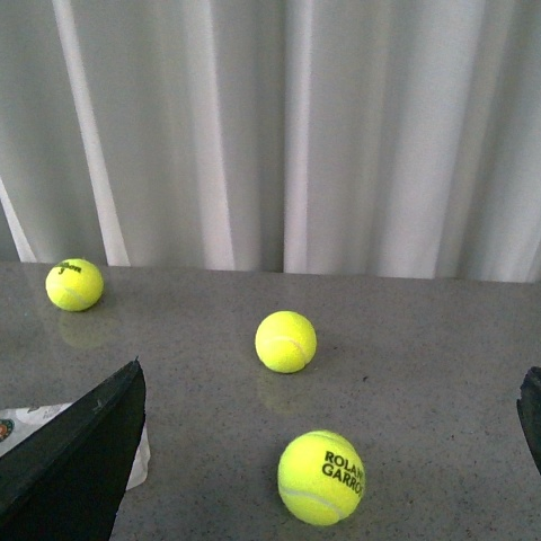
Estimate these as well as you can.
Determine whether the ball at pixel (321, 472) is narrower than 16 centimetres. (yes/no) yes
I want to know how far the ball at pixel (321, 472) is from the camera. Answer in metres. roughly 0.322 metres
